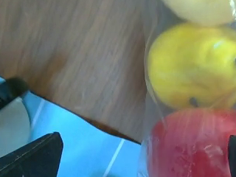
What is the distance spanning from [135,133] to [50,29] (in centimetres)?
11.9

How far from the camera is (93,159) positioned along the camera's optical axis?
27.6 cm

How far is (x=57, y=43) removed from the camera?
0.261 metres

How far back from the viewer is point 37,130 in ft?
0.917

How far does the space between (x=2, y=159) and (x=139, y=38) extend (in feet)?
0.540

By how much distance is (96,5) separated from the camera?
0.248 m

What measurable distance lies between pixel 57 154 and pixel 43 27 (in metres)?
0.145

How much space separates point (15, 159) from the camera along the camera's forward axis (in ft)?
0.360

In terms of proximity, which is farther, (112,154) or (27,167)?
(112,154)

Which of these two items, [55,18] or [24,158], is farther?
[55,18]

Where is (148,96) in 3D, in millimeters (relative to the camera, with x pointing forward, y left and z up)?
(257, -28, -8)

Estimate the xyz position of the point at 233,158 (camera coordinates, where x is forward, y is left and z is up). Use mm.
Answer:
(131, -55, -33)

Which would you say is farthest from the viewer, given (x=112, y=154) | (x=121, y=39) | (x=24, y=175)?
(x=112, y=154)

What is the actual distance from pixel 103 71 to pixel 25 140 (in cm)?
9.3

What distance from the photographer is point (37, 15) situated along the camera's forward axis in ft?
0.847

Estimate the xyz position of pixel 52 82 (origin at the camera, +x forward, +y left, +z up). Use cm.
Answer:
(27.0, 5.8, 0.6)

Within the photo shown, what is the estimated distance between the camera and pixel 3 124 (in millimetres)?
227

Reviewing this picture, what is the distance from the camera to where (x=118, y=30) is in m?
0.249

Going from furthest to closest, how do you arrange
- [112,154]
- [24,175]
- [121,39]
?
[112,154] → [121,39] → [24,175]

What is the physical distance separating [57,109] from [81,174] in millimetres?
67

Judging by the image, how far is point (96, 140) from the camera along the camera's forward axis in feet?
0.886

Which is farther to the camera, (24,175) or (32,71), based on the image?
(32,71)

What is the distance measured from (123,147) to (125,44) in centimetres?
9.5
